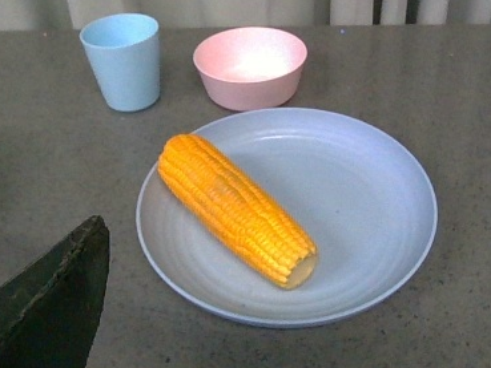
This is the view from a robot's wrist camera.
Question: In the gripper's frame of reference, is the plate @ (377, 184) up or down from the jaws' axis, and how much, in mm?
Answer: 206 down

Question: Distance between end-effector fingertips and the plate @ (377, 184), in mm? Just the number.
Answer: 353

